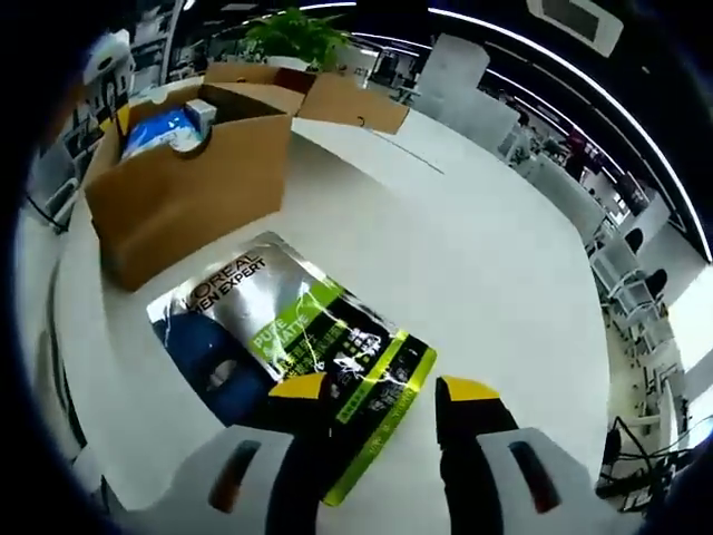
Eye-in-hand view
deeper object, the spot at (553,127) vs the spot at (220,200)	The spot at (553,127).
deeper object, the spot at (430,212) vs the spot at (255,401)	The spot at (430,212).
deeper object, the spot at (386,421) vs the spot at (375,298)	The spot at (375,298).
